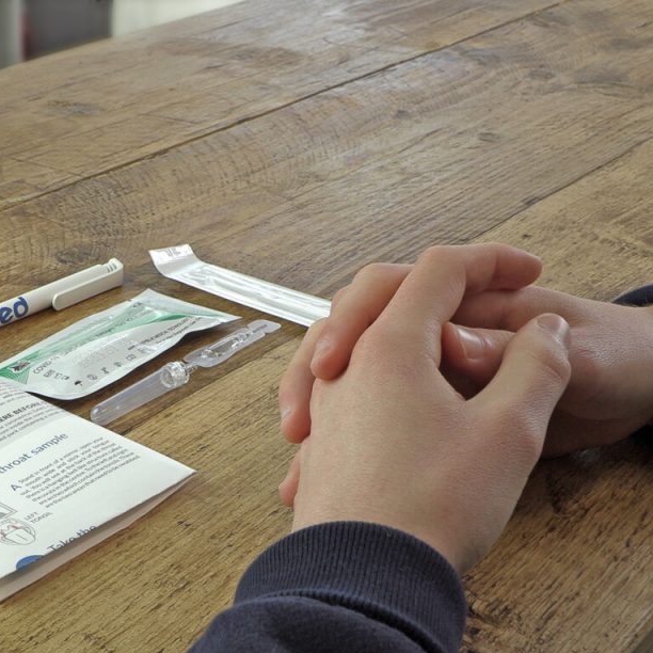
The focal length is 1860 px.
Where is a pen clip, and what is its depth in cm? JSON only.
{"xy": [88, 284], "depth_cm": 77.5}
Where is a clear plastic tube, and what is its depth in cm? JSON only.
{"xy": [179, 371], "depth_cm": 72.6}
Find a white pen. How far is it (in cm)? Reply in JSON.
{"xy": [15, 309], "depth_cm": 75.7}
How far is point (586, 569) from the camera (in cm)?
62.8
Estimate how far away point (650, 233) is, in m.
0.83
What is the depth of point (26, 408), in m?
0.69
